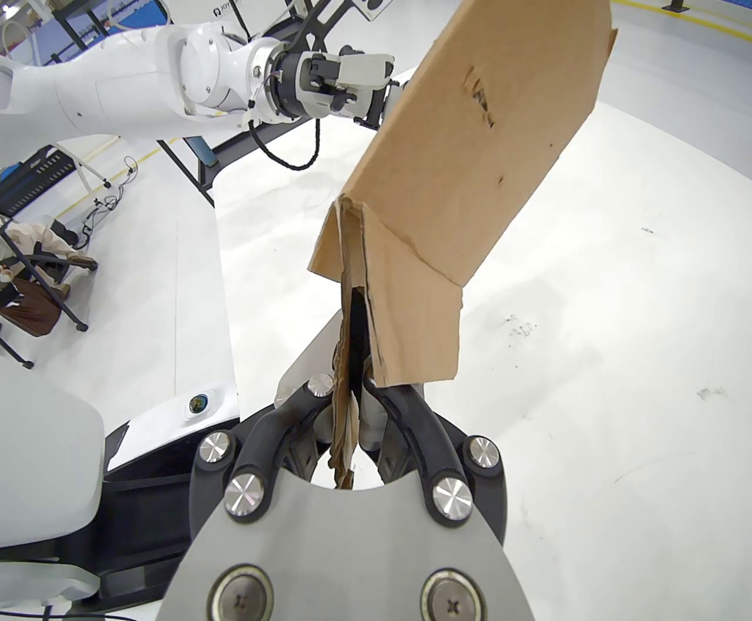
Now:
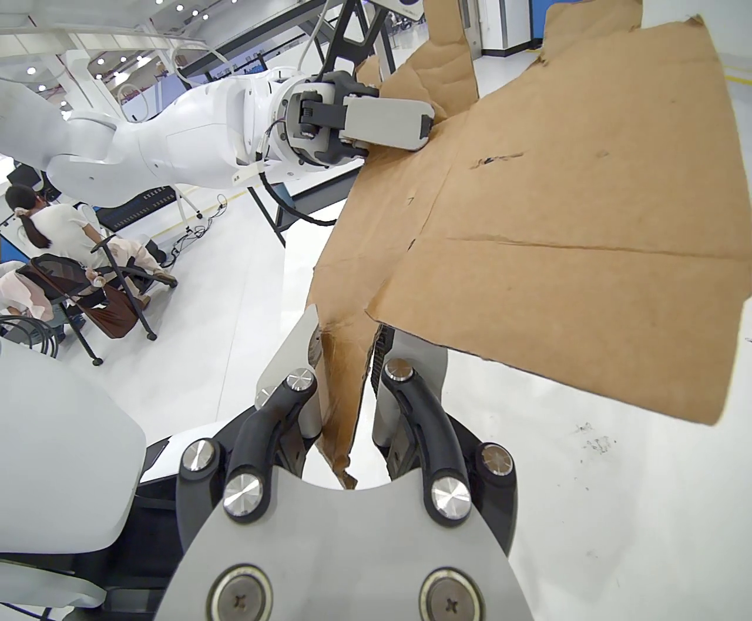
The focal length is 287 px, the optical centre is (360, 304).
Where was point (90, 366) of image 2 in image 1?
[23, 369]
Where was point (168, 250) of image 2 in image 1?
[78, 229]
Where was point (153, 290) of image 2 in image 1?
[71, 277]
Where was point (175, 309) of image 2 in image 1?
[103, 292]
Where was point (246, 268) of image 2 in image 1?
[175, 237]
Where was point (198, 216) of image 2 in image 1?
[106, 185]
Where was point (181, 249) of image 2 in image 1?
[94, 226]
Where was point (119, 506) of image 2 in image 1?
[88, 487]
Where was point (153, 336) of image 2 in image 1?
[83, 327]
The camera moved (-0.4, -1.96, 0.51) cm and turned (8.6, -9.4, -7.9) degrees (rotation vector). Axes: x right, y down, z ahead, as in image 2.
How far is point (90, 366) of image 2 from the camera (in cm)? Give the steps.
In image 1: (23, 369)
Lens distortion: too large to triangulate
Estimated depth ≈ 165.6 cm
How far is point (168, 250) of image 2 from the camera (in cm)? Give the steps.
In image 1: (78, 229)
Lens distortion: too large to triangulate
Estimated depth ≈ 240.9 cm
